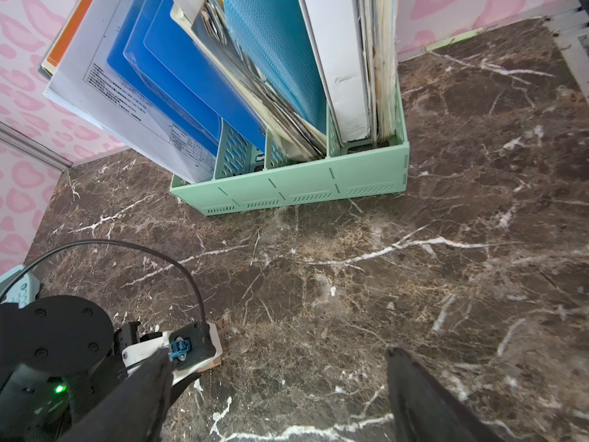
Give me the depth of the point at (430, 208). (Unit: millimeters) Depth: 319 millimeters.
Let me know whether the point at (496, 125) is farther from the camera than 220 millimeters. Yes
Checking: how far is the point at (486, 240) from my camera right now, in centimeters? It's 28.8 centimeters away.
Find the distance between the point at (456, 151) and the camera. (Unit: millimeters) Its depth is about 333 millimeters.
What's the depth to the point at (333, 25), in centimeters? 23.3 centimeters, roughly.
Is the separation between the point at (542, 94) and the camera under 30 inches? Yes
